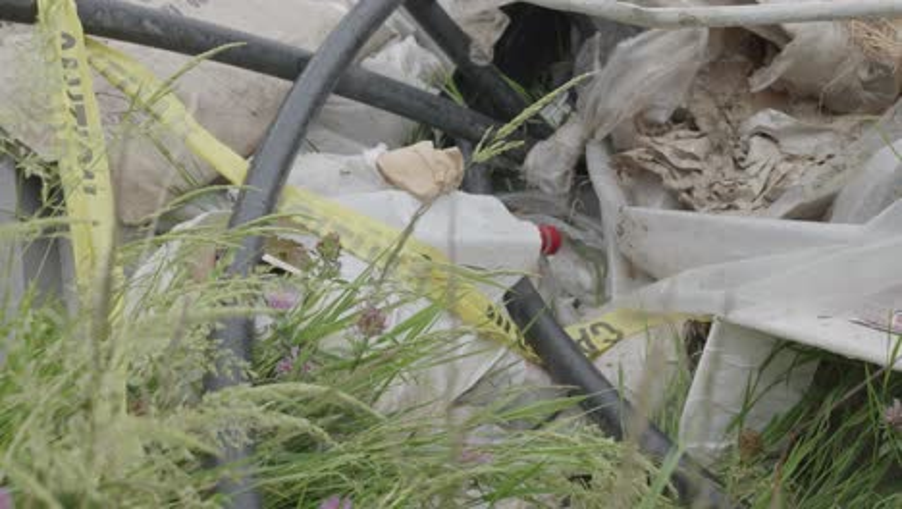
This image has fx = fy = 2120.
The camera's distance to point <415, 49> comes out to 3.28 meters.
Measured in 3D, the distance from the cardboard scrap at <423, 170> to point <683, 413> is 0.50 meters.
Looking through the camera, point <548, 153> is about 3.16 meters away.
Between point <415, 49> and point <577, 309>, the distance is 0.53 meters.
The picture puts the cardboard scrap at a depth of 2.86 meters.
